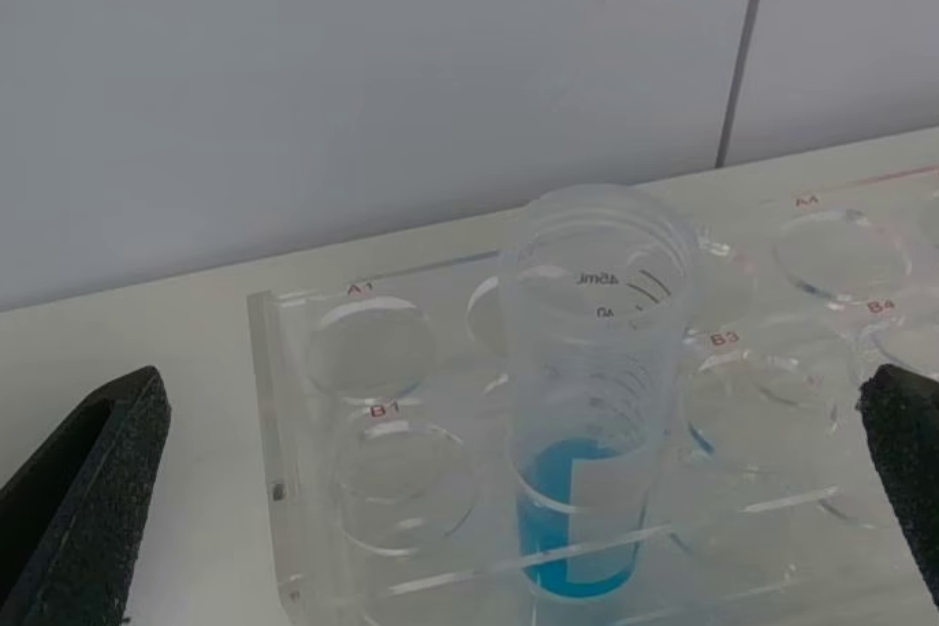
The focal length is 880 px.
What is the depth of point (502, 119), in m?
0.306
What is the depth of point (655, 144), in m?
0.329
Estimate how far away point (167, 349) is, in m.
0.315
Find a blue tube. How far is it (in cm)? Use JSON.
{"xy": [584, 513], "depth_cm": 17.2}
